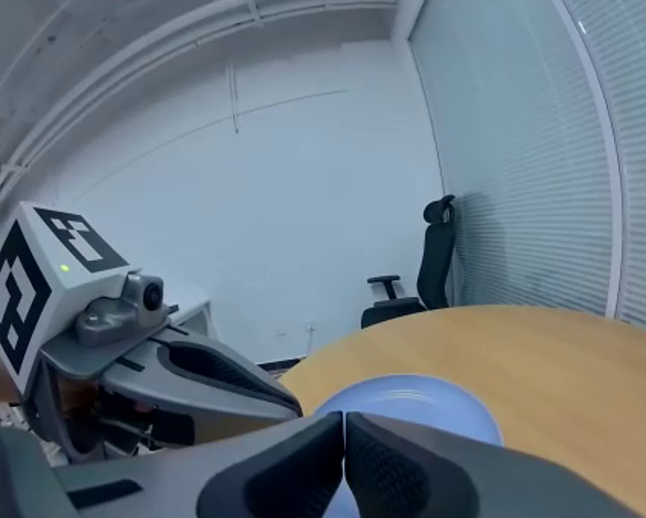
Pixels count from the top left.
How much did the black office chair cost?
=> I can't tell the chair's price from a photo.
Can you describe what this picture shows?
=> Gripper jaws are in front of a round wooden table with a blue plate on it, with another gripper device carrying a patterned marker cube on the left and a black office chair by a white wall and a glass partition with blinds.
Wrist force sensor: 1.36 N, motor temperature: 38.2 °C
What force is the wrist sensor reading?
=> The wrist force sensor reads 1.36 N.
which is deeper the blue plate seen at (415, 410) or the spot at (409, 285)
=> the spot at (409, 285)
